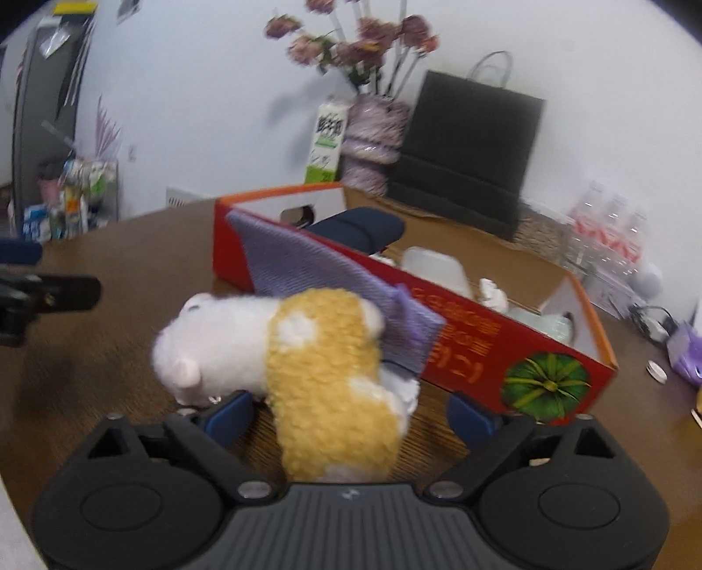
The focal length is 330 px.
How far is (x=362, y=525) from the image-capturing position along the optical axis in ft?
0.153

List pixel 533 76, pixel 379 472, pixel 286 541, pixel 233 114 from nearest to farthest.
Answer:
pixel 286 541, pixel 379 472, pixel 533 76, pixel 233 114

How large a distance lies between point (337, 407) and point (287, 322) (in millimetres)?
47

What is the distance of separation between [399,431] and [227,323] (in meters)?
0.093

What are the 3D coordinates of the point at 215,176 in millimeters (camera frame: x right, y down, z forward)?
(-479, -490, 996)

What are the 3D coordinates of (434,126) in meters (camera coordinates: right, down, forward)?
(0.162, -0.372, 0.549)

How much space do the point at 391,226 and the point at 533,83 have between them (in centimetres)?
56.5

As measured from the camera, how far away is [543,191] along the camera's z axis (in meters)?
0.582

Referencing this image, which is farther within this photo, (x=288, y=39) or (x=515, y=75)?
(x=288, y=39)

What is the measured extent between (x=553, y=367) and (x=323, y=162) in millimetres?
681

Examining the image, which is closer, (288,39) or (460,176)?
(460,176)

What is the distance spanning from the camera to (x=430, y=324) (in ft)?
0.481

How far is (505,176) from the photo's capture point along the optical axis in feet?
1.707

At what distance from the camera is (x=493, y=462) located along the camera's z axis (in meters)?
0.063

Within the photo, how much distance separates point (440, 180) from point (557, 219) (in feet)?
0.795

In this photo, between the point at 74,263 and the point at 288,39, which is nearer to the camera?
the point at 74,263

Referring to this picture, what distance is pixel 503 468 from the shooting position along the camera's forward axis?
0.209 feet

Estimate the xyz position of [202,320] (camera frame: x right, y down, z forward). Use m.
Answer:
(-0.075, 0.002, 0.151)

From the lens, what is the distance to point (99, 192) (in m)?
1.177

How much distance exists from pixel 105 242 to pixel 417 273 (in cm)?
36.1

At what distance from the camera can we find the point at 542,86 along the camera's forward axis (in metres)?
0.479

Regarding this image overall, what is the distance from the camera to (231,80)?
81.1 centimetres

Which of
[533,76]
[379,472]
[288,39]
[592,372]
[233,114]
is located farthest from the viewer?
[233,114]
